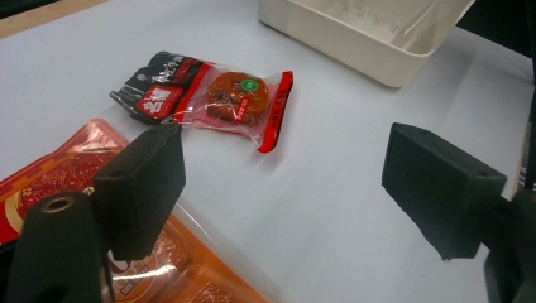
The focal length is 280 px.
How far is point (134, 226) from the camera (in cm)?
7.2
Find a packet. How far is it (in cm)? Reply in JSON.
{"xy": [194, 92], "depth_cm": 25.8}
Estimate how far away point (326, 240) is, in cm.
20.8
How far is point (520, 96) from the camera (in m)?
0.34
